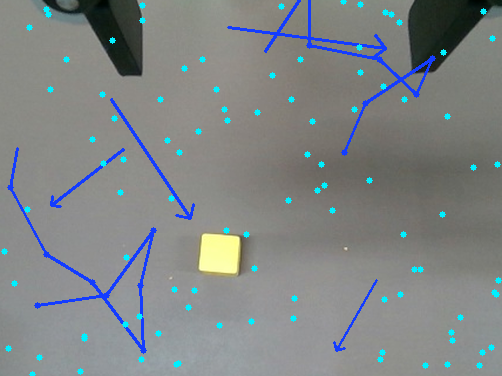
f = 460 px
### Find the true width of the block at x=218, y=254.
Around 2.2 inches, I'd say.

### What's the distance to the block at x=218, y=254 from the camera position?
23.4 inches from the camera.

